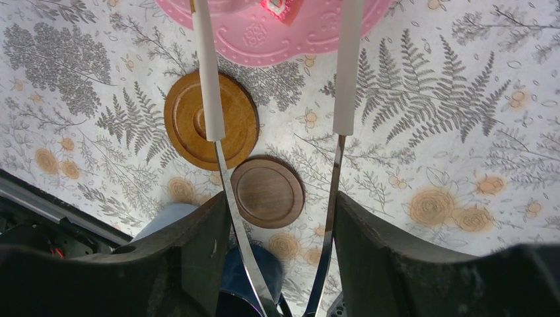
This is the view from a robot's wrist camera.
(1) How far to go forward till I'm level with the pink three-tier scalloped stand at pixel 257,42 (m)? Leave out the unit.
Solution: 0.173
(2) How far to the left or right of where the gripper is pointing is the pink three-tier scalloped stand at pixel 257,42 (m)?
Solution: 0.023 left
